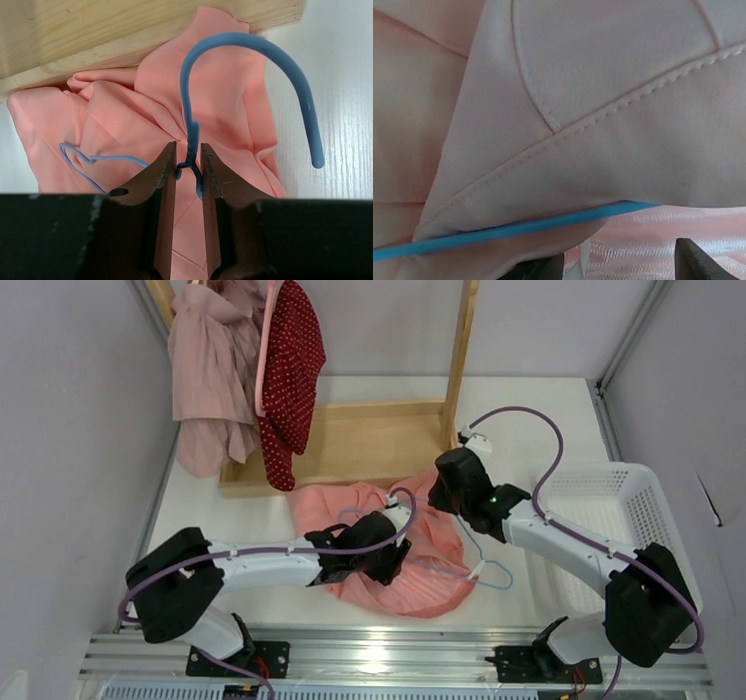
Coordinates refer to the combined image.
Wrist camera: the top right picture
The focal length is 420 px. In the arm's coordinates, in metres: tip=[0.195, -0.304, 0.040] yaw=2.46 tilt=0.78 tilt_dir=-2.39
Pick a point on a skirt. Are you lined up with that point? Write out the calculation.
Skirt: pixel (705, 122)
Spot straight below the gripper: (613, 242)
Gap right in the picture ≈ 0.013 m
Gap up in the picture ≈ 0.041 m
Picture right, in the arm's axes = (cos(yaw), sin(yaw)) = (cos(2.46), sin(2.46)) = (-0.777, 0.630)
Picture up, in the arm's axes = (-sin(yaw), cos(yaw)) = (-0.630, -0.777)
Move = gap right * picture right + gap up * picture up = 0.013 * (-0.777, 0.630) + 0.041 * (-0.630, -0.777) = (-0.036, -0.024) m
Target = tip + move = (0.195, -0.304) + (-0.036, -0.024) = (0.159, -0.328) m
Distance to move = sqrt((-0.036)^2 + (-0.024)^2) = 0.043 m
Lined up (within 0.02 m)? 0.043 >= 0.02, so no
